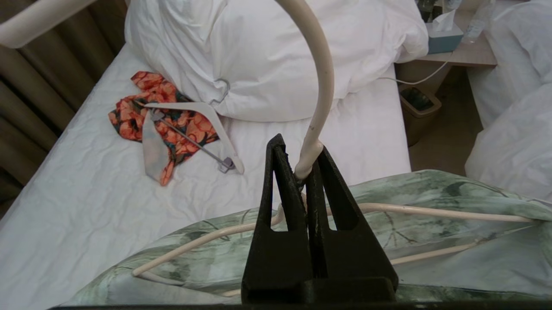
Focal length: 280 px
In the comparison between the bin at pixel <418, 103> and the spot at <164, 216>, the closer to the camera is the spot at <164, 216>.
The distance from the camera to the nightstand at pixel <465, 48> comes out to 51 in.
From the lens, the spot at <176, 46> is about 36 in away.
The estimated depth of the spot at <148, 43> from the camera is 40 in.
